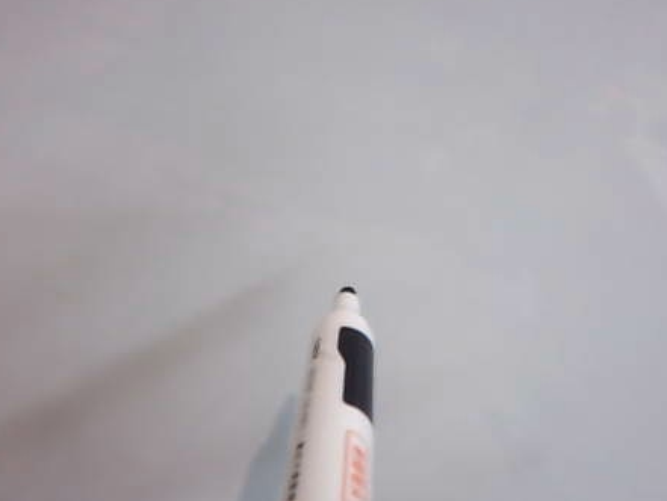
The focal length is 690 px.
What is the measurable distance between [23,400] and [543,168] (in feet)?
0.789

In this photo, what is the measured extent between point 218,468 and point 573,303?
0.165m

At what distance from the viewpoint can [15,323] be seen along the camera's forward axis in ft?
0.967

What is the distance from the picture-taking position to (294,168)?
240mm

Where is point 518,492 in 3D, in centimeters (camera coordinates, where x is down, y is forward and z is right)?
(9.5, 26.1, 7.2)

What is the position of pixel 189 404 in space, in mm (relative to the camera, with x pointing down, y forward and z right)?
(64, 287, -59)

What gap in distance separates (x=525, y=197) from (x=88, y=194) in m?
0.159

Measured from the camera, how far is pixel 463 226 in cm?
23.1

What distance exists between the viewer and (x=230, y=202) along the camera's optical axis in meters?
0.251

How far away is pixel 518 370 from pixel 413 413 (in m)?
0.044

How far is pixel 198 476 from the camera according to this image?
0.299 metres

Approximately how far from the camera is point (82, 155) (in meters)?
0.259

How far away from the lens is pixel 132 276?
0.272 meters

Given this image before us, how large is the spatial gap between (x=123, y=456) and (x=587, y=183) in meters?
0.225

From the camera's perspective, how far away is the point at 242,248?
25.6 centimetres

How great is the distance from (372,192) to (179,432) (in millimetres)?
137

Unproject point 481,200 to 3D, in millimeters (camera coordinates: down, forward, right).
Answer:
(-17, 226, 49)

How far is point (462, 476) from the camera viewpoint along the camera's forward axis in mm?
265
